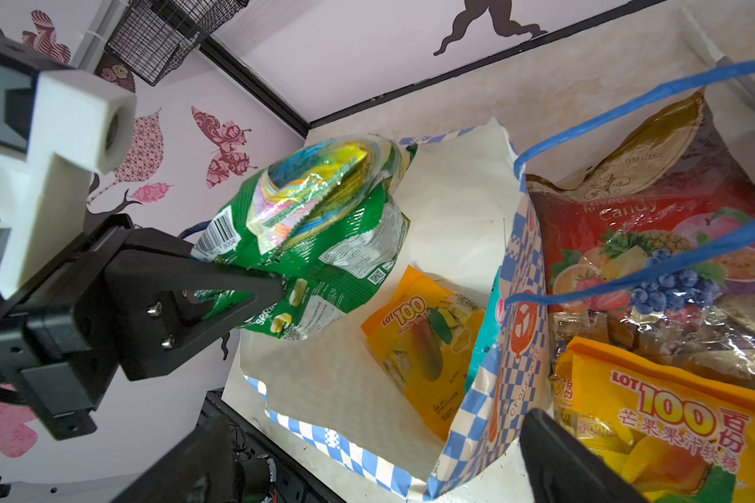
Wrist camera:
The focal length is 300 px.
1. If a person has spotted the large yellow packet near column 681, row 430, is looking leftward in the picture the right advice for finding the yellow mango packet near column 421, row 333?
Yes
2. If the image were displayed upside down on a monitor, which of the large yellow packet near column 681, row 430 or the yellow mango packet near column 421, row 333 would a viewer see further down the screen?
The yellow mango packet
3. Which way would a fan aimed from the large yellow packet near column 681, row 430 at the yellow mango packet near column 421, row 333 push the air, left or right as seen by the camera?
Left
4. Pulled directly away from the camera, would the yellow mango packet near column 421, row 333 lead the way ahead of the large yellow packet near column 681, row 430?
Yes
